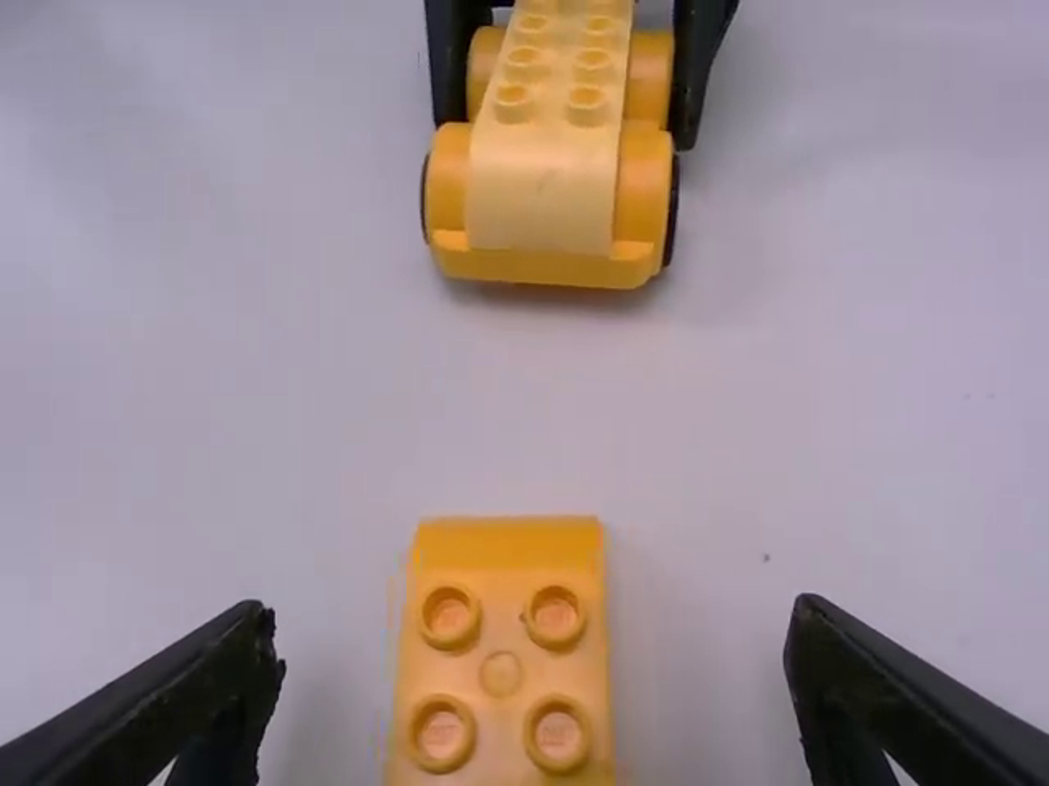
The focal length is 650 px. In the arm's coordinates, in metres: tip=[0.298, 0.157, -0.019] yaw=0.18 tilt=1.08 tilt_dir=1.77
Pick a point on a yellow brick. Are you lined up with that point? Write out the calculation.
Yellow brick: at (500, 675)
Spot straight below the gripper: (531, 635)
Offset right in the image ≈ -0.005 m
Offset up in the image ≈ -0.005 m
Image right, in the arm's axes = (cos(yaw), sin(yaw)) = (cos(0.18), sin(0.18)) = (0.984, 0.179)
Image up, in the arm's axes = (-sin(yaw), cos(yaw)) = (-0.179, 0.984)
Move = offset right × image right + offset up × image up = -0.005 × (0.984, 0.179) + (-0.005) × (-0.179, 0.984) = (-0.004, -0.006) m
Target = tip + move = (0.298, 0.157) + (-0.004, -0.006) = (0.294, 0.151) m
Length of the move = √((-0.004)² + (-0.006)²) = 0.007 m
Lined up (within 0.02 m)? 0.007 < 0.02, so yes
